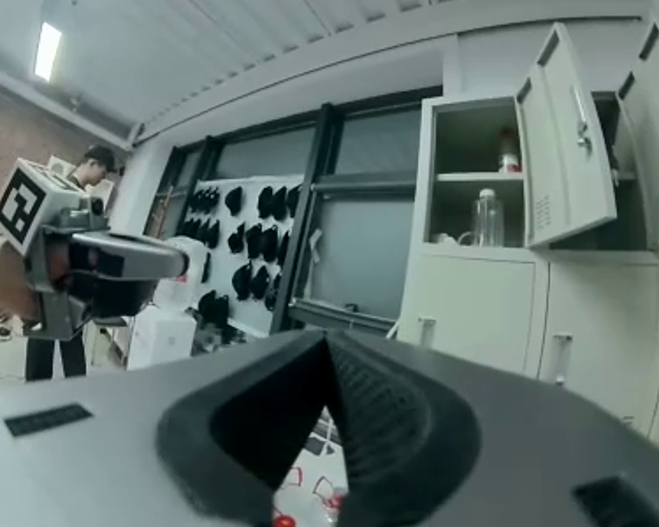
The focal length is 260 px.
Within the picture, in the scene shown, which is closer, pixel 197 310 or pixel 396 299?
pixel 396 299

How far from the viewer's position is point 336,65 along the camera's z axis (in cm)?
146.3

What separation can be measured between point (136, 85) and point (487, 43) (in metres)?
3.555

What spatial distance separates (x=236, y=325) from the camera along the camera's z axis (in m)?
2.054

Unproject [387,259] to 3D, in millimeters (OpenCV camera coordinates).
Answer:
(332, -20, 1522)

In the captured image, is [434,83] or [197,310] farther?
[197,310]

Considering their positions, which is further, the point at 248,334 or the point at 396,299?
the point at 248,334

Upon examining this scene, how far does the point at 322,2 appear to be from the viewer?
115.4 cm

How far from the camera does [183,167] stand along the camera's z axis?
10.221 ft

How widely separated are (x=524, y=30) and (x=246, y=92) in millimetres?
2102

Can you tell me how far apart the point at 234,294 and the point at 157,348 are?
0.766 metres

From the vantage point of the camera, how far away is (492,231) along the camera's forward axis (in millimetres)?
625

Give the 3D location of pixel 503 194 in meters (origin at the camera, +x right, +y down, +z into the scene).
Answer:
(0.508, -0.180, 0.676)

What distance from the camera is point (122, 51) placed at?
167.7 centimetres

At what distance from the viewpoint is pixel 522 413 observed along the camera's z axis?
53 mm

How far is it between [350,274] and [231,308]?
3.546 ft

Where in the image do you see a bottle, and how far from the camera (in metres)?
[491, 218], 0.629 metres

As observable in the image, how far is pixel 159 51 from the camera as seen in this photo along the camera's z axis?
1695 millimetres
